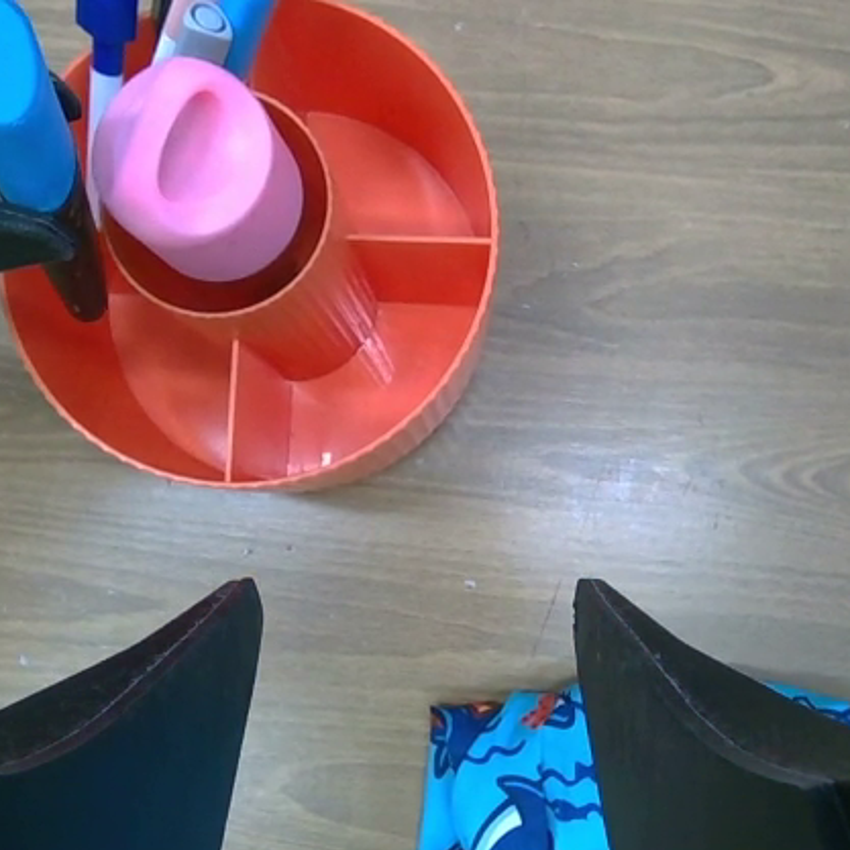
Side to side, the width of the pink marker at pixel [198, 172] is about 0.049m.
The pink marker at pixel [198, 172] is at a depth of 0.172m.
